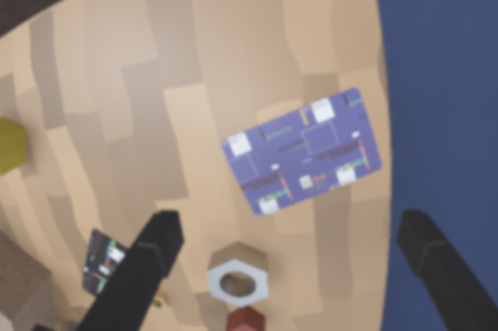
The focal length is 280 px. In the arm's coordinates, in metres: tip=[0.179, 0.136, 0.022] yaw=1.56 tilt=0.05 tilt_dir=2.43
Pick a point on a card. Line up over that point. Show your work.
Card: pixel (303, 153)
Where the gripper would land: (285, 174)
Offset right in the picture ≈ 0.011 m
Offset up in the picture ≈ 0.013 m
Picture right, in the arm's axes = (cos(yaw), sin(yaw)) = (cos(1.56), sin(1.56)) = (0.011, 1.000)
Picture up, in the arm's axes = (-sin(yaw), cos(yaw)) = (-1.000, 0.011)
Move = offset right * picture right + offset up * picture up = 0.011 * (0.011, 1.000) + 0.013 * (-1.000, 0.011) = (-0.013, 0.011) m
Target = tip + move = (0.179, 0.136) + (-0.013, 0.011) = (0.166, 0.147) m
Distance to move = sqrt((-0.013)^2 + 0.011^2) = 0.017 m
Lined up to begin with (within 0.02 m)? 0.017 < 0.02, so yes
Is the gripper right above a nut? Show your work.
Nut: pixel (232, 284)
Where the gripper would land: (285, 174)
Offset right in the picture ≈ -0.036 m
Offset up in the picture ≈ -0.080 m
Picture right, in the arm's axes = (cos(yaw), sin(yaw)) = (cos(1.56), sin(1.56)) = (0.011, 1.000)
Picture up, in the arm's axes = (-sin(yaw), cos(yaw)) = (-1.000, 0.011)
Move = offset right * picture right + offset up * picture up = -0.036 * (0.011, 1.000) + (-0.080) * (-1.000, 0.011) = (0.080, -0.037) m
Target = tip + move = (0.179, 0.136) + (0.080, -0.037) = (0.259, 0.099) m
Distance to move = sqrt(0.080^2 + (-0.037)^2) = 0.088 m
Lined up (within 0.02 m)? 0.088 >= 0.02, so no
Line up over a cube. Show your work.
Cube: pixel (245, 325)
Where the gripper would land: (285, 174)
Offset right in the picture ≈ -0.028 m
Offset up in the picture ≈ -0.111 m
Picture right, in the arm's axes = (cos(yaw), sin(yaw)) = (cos(1.56), sin(1.56)) = (0.011, 1.000)
Picture up, in the arm's axes = (-sin(yaw), cos(yaw)) = (-1.000, 0.011)
Move = offset right * picture right + offset up * picture up = -0.028 * (0.011, 1.000) + (-0.111) * (-1.000, 0.011) = (0.111, -0.029) m
Target = tip + move = (0.179, 0.136) + (0.111, -0.029) = (0.290, 0.107) m
Distance to move = sqrt(0.111^2 + (-0.029)^2) = 0.115 m
Lined up to begin with (within 0.02 m)? 0.115 >= 0.02, so no
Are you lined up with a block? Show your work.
Block: pixel (0, 145)
Where the gripper would land: (285, 174)
Offset right in the picture ≈ -0.197 m
Offset up in the picture ≈ 0.029 m
Picture right, in the arm's axes = (cos(yaw), sin(yaw)) = (cos(1.56), sin(1.56)) = (0.011, 1.000)
Picture up, in the arm's axes = (-sin(yaw), cos(yaw)) = (-1.000, 0.011)
Move = offset right * picture right + offset up * picture up = -0.197 * (0.011, 1.000) + 0.029 * (-1.000, 0.011) = (-0.031, -0.197) m
Target = tip + move = (0.179, 0.136) + (-0.031, -0.197) = (0.148, -0.061) m
Distance to move = sqrt((-0.031)^2 + (-0.197)^2) = 0.199 m
Lined up (within 0.02 m)? 0.199 >= 0.02, so no
